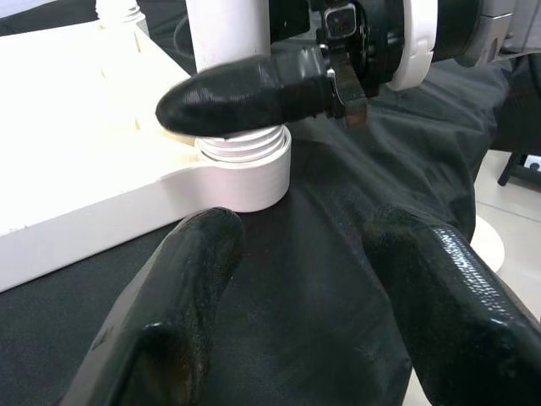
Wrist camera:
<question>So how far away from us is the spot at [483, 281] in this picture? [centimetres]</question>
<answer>Looks like 6.1 cm.</answer>
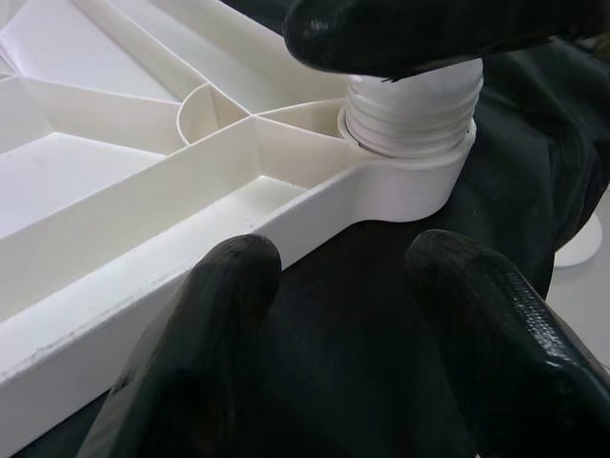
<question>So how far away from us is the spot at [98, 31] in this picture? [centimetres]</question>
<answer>Looks like 26.6 cm.</answer>
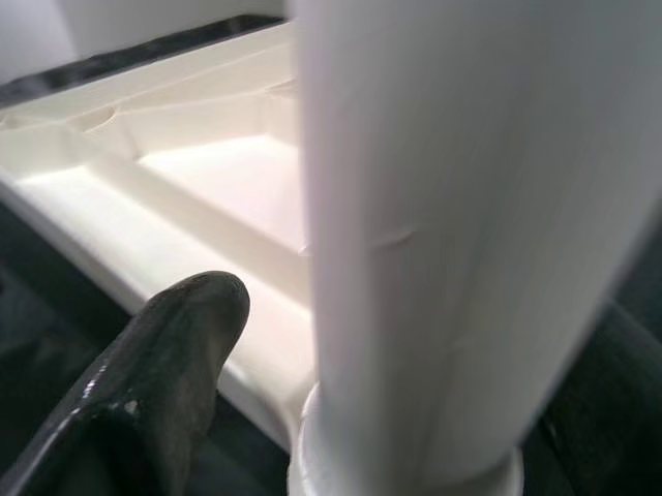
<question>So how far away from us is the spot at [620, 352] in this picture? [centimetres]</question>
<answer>Looks like 6.2 cm.</answer>
